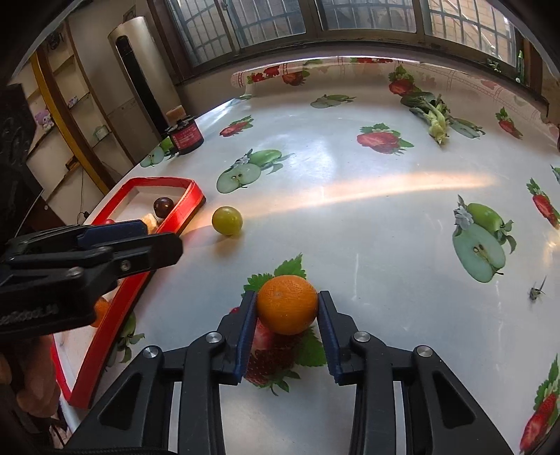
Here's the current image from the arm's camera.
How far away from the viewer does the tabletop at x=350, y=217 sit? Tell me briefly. Somewhere near 0.175m.
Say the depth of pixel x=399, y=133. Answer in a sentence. It's about 0.242m away.
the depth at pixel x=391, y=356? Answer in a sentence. It's roughly 0.067m from the lens.
